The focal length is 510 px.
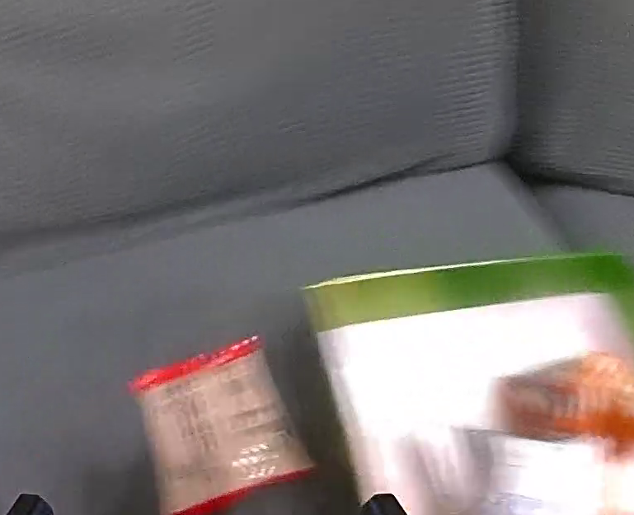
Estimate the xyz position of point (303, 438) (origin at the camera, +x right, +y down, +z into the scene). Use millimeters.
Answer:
(-5, 94, 256)

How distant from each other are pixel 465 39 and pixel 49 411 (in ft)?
1.39

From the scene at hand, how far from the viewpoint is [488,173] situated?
1.581ft

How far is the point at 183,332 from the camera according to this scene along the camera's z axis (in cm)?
31.9

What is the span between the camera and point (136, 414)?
27.0 cm

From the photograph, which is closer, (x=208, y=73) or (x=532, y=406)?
(x=532, y=406)

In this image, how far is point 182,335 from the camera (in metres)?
0.32

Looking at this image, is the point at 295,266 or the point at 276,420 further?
the point at 295,266

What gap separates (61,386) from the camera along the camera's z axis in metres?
0.28

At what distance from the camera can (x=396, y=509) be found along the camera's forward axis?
99 millimetres

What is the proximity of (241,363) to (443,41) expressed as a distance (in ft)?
0.99

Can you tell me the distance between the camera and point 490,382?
26.0 cm

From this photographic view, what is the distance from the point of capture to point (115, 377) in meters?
0.29

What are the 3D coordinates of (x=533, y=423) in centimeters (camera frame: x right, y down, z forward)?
(11.3, 7.6, 23.1)

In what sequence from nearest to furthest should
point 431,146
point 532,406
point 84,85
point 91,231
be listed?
point 532,406 → point 84,85 → point 91,231 → point 431,146

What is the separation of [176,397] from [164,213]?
0.601ft

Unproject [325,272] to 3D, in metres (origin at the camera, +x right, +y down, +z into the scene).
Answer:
(0.006, 0.010, 0.362)

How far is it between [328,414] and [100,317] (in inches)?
6.92

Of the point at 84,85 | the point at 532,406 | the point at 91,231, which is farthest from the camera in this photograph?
the point at 91,231

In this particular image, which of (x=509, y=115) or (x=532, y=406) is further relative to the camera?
(x=509, y=115)

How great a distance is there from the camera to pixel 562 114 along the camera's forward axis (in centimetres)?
42.1

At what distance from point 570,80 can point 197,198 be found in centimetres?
34.8

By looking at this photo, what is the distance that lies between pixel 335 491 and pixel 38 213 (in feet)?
1.02
